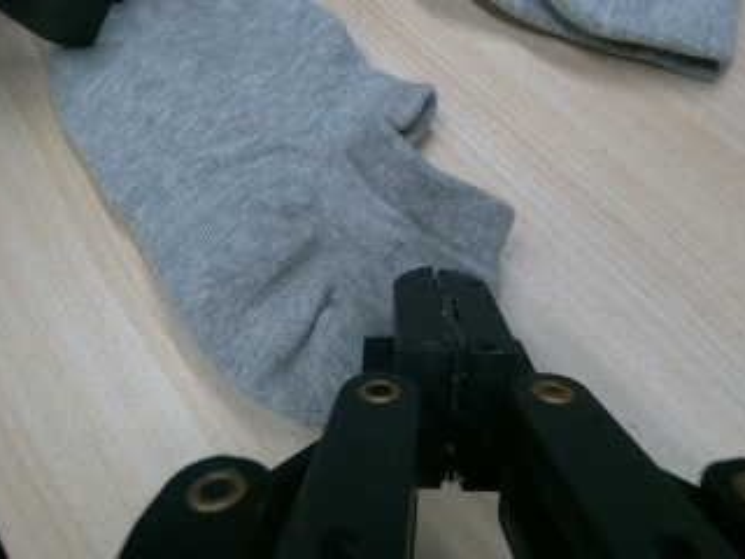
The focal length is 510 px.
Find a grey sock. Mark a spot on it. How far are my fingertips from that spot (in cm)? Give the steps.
Where the fingertips would meet: at (432, 308), depth ~ 11.2 cm
Grey sock: at (243, 133), depth ~ 12.6 cm
Forward = object depth - fingertip depth = 12.6 - 11.2 = 1.4 cm
Right of the fingertips ~ -4.6 cm
Down from the fingertips ~ -4.3 cm
Straight-line distance = sqrt(forward**2 + right**2 + down**2) = sqrt(1.4**2 + (-4.6)**2 + (-4.3)**2) = 6.5 cm
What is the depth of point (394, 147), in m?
0.11
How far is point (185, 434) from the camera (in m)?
0.11
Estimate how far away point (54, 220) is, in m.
0.13
